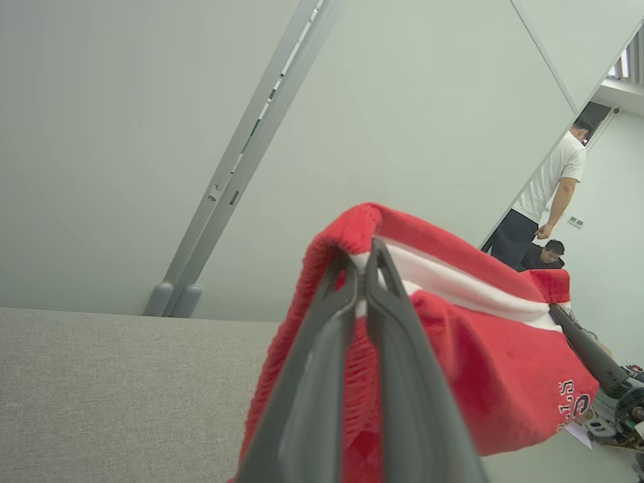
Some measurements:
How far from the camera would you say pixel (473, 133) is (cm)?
100.9 centimetres
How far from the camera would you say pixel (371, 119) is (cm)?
80.6 centimetres
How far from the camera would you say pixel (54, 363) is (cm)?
36.1 centimetres
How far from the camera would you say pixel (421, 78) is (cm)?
80.6 centimetres
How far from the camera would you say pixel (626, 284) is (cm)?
339.0 centimetres
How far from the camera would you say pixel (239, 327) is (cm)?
58.5 centimetres
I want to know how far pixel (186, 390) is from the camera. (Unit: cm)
41.1 centimetres
